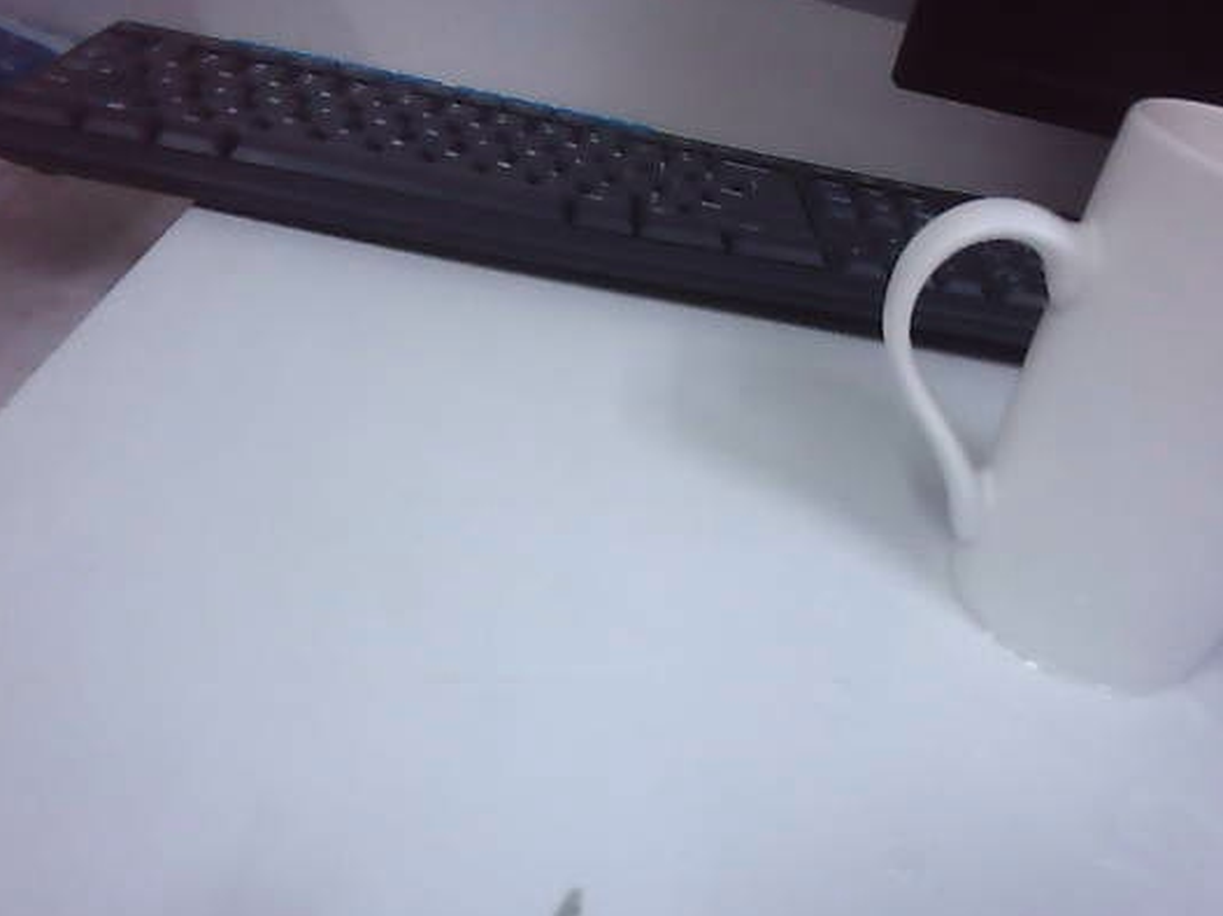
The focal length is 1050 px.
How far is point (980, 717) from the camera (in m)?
0.250
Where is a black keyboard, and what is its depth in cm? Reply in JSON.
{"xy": [359, 152], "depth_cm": 37.5}
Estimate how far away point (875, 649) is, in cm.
26.1
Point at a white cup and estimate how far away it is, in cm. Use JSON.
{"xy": [1200, 401], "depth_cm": 22.0}
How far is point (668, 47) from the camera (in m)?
0.539
